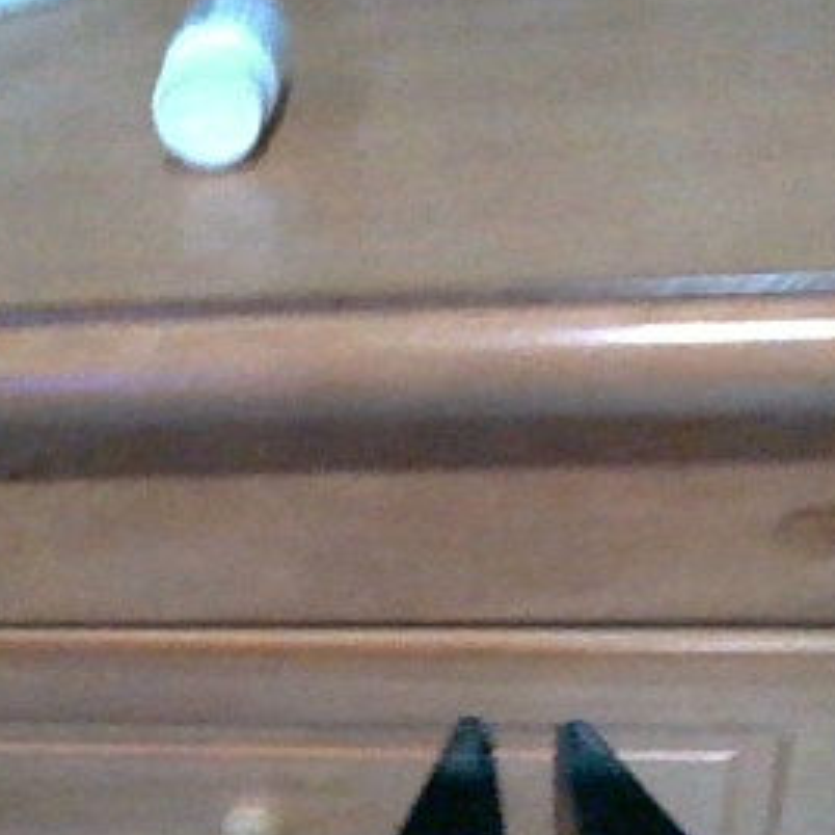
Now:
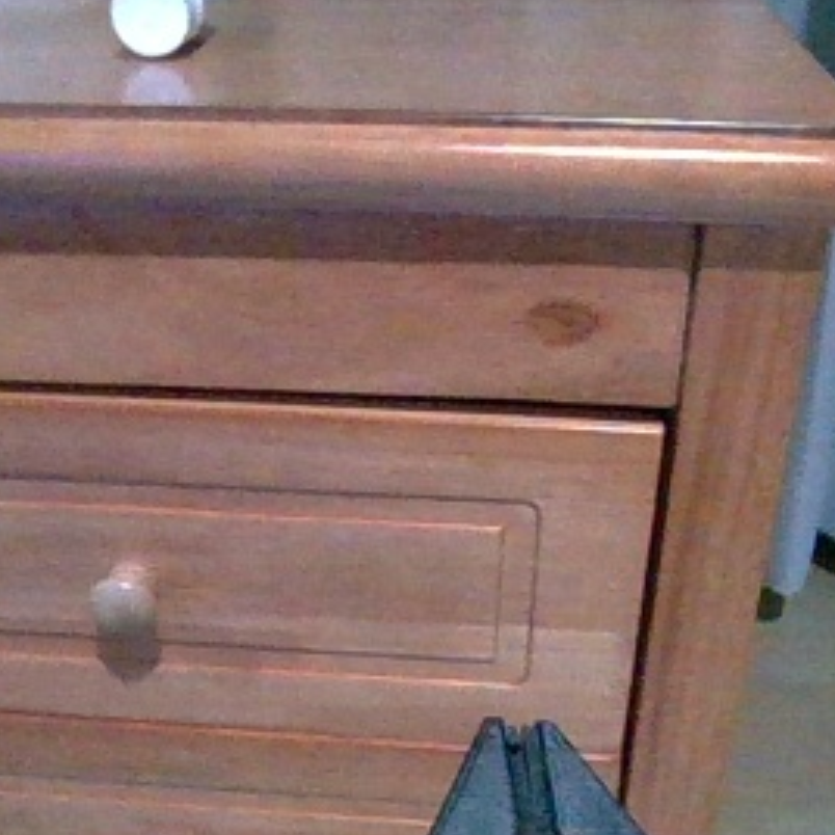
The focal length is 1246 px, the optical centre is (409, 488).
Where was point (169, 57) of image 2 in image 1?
[238, 167]
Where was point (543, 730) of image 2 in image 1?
on the gripper
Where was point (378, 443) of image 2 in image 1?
[569, 675]
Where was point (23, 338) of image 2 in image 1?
[85, 574]
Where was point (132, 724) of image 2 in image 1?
out of view
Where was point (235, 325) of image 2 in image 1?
[368, 551]
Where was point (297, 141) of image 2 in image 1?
[451, 341]
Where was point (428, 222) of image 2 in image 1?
[639, 417]
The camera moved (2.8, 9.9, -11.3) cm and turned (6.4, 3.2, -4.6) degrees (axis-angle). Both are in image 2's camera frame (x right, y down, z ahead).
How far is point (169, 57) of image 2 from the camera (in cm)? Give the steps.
Match in image 1: (238, 167)
Lens distortion: small
Corrected for the turn = (238, 167) rotated by (-6.4, -3.2, 4.6) degrees = (192, 294)
Parallax in y = 294 − 57 = 237 px
Pixels from centre = 294 − 488 = -194 px
Depth = (focal length × move down − pixels from centre × move ahead) / parallax = (1246 × 9.9 − (-194) × (-11.3)) / 237 = (12335.4 − 2192.2) / 237 = 10143.2 / 237 = 42.8 cm
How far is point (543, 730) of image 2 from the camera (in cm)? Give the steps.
Match in image 1: it moves with the camera, so can't triangulate
Depth ≈ 9.7 cm
